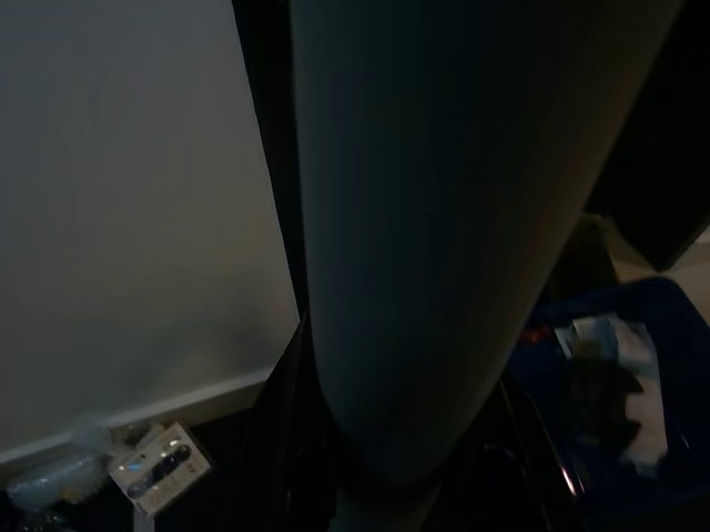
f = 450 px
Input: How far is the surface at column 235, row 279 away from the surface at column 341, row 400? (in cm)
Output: 50.9 cm.
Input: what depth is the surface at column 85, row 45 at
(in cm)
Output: 31.7 cm.
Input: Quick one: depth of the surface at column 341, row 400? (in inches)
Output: 2.5 in.
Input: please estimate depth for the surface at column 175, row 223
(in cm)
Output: 45.7 cm.
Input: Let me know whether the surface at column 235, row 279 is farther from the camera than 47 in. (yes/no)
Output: No.
